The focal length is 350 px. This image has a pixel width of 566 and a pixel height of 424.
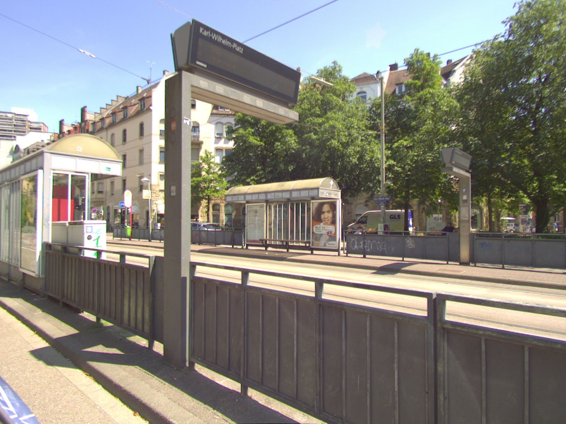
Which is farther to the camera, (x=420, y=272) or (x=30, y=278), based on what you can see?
(x=420, y=272)

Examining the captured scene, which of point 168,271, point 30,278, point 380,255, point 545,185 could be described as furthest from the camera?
point 545,185

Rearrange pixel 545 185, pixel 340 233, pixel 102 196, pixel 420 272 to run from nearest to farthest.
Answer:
pixel 420 272 → pixel 340 233 → pixel 545 185 → pixel 102 196

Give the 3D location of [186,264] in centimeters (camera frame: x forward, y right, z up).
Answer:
(1208, -331, -176)

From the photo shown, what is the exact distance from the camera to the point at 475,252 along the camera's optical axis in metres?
10.4

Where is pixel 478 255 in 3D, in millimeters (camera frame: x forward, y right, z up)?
(10346, 5673, -1239)

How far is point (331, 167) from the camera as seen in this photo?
85.5 feet

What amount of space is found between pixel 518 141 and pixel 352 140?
9.42 m

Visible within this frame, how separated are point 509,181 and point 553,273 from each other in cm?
1054

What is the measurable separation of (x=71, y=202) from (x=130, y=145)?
45235mm

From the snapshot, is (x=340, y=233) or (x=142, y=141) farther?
(x=142, y=141)

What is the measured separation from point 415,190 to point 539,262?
20.9 m

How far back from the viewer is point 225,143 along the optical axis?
45.9m

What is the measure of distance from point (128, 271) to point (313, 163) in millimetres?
15658

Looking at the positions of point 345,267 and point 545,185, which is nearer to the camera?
point 345,267

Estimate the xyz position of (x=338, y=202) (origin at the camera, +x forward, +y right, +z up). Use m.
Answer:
(13.38, 2.08, 0.35)

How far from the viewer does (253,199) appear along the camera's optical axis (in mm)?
14656

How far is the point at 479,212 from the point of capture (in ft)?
135

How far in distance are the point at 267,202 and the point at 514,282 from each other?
32.9 ft

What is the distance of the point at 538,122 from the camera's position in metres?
17.3

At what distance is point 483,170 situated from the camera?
16696 mm

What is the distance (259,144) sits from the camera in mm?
28814

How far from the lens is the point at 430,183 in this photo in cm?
2435
